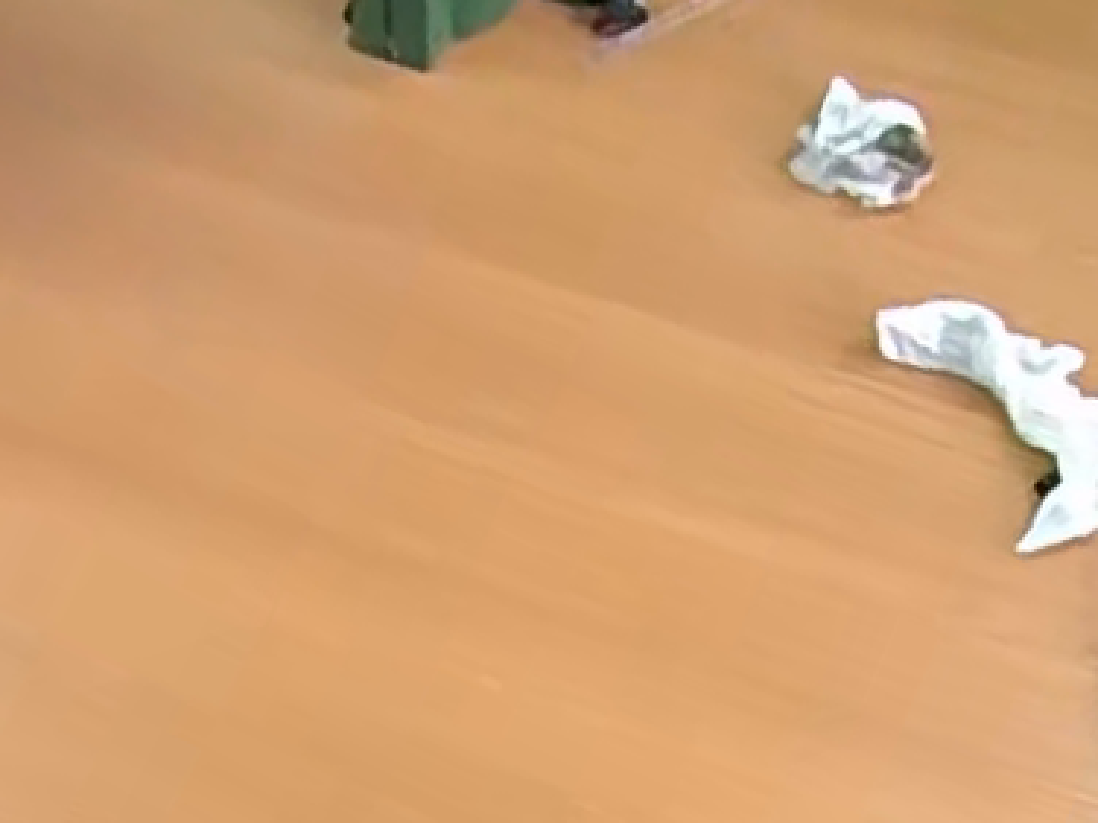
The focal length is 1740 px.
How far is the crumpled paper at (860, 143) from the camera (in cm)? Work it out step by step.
Edge pixels: (801, 125), (933, 176)
Physical size ≈ 6.9 cm
Size in the image = √((933 − 801)² + (176 − 125)²) = 142 px
Distance from the camera = focal length × physical size ÷ size in the image = 1740 × 6.9 ÷ 142 = 84.5 cm
